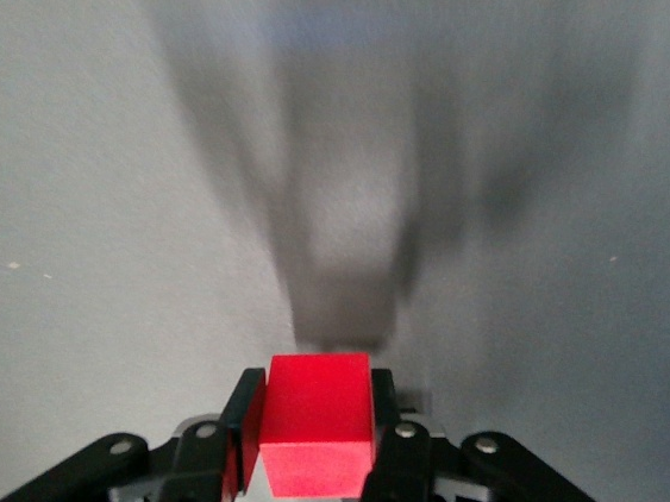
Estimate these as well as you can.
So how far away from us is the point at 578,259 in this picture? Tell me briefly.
Depth: 0.170 m.
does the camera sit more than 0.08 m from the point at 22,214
Yes.
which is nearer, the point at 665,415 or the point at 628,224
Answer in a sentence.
Pretty sure it's the point at 628,224.
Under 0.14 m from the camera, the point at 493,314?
No.
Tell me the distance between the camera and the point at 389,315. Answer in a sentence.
The depth is 0.187 m.
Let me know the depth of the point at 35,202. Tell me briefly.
0.168 m, roughly.
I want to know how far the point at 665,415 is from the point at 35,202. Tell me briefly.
About 0.278 m, straight-line.
